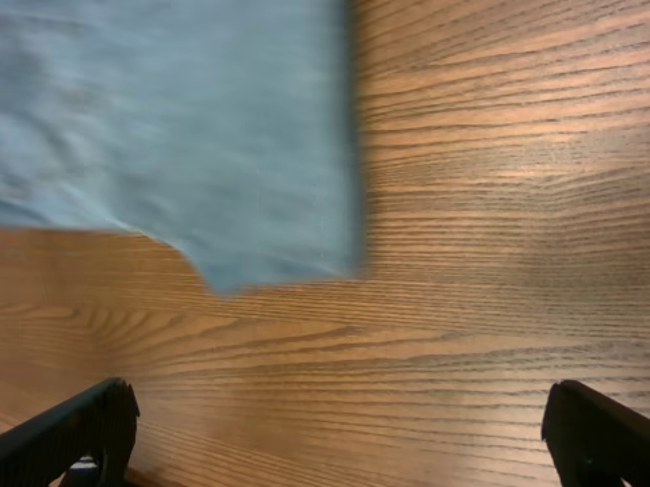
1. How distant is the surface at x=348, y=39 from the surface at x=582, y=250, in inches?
around 7 inches
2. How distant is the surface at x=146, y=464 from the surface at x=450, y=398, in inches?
around 15 inches
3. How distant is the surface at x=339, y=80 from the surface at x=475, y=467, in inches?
around 11 inches
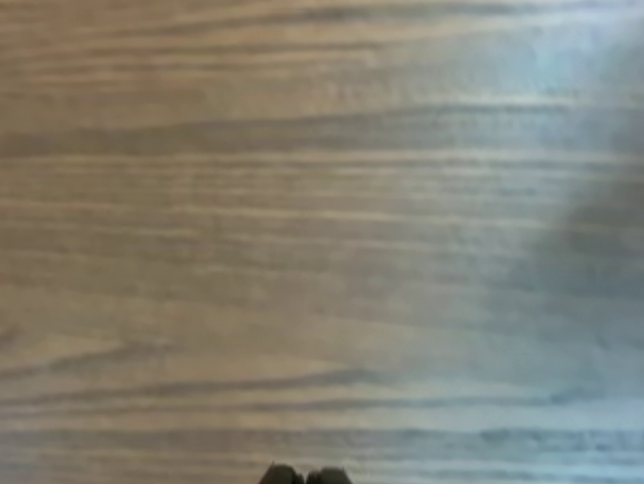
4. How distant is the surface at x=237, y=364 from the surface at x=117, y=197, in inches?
around 3 inches
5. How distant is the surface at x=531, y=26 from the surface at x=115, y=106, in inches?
around 6 inches
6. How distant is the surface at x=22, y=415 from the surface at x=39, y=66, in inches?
around 7 inches
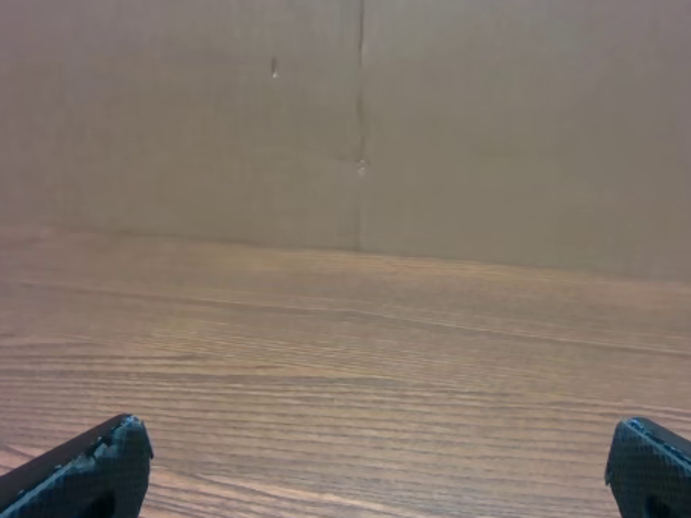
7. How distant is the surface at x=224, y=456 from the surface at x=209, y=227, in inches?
around 16 inches
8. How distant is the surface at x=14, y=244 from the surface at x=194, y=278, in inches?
around 11 inches
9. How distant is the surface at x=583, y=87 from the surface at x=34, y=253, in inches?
around 27 inches
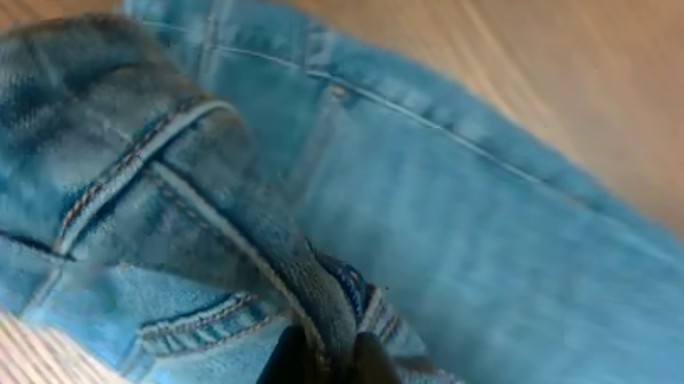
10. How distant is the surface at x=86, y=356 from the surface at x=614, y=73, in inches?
around 12 inches
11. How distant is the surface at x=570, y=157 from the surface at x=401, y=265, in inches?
around 4 inches
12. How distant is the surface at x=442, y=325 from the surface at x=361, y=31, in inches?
around 6 inches
